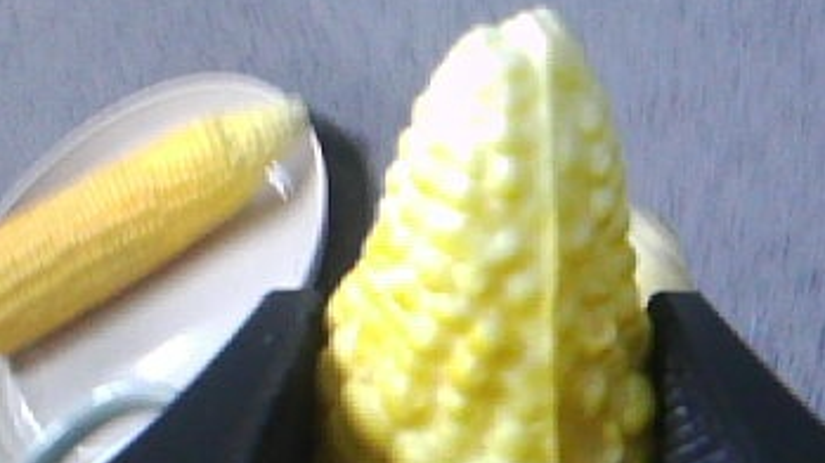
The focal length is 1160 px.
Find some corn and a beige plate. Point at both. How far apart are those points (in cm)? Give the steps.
Corn: at (119, 223), depth ≈ 47.1 cm
Beige plate: at (161, 329), depth ≈ 47.9 cm
Difference across the image ≈ 4.7 cm
Depth difference = 47.9 − 47.1 = 0.8 cm
Straight-line distance = √(difference across the image² + depth difference²) = √(4.7² + 0.8²) = 4.8 cm
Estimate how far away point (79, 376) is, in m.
0.48
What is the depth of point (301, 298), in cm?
11.1
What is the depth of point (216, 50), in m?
0.60
